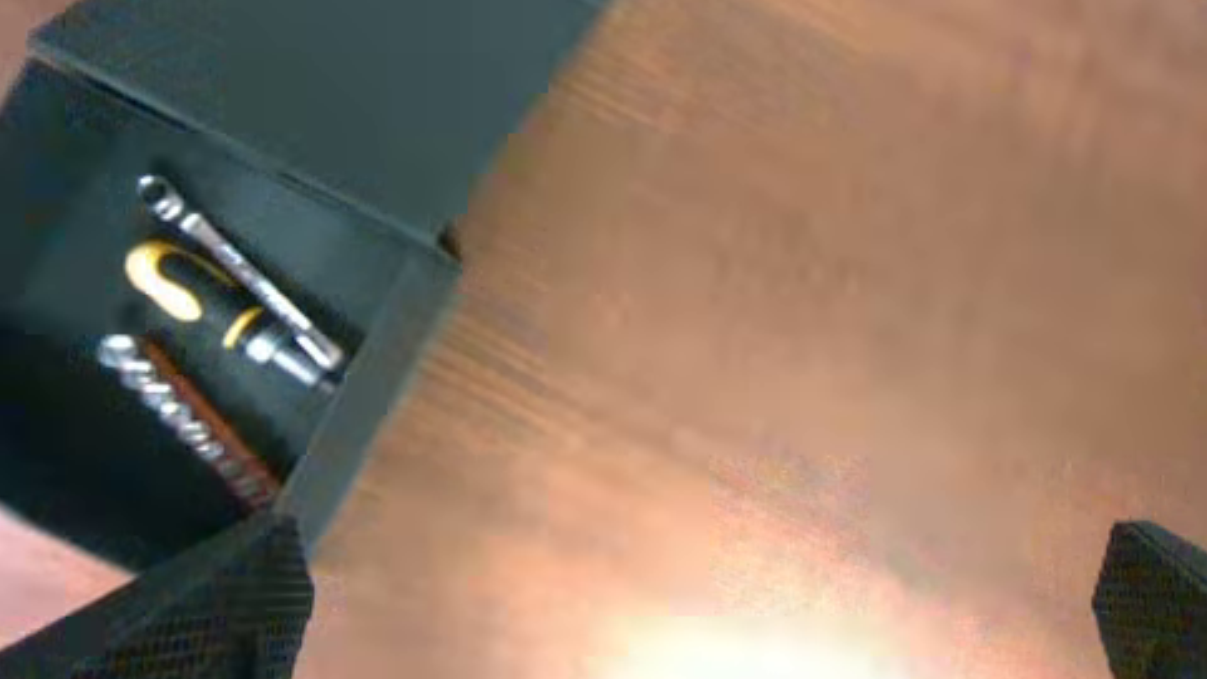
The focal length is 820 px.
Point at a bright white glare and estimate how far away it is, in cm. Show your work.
Position in the image: (700, 670)
Endpoints: (612, 671), (893, 671)
Apparent span = 893 − 612 = 281 px
Physical span ≈ 15.4 cm
Depth = focal length × physical span / apparent span = 820 × 15.4 / 281 = 44.9 cm
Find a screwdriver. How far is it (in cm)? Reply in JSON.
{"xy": [182, 280], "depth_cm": 40.6}
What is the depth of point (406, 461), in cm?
43.5
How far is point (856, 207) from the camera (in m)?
0.475
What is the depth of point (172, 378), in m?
0.413
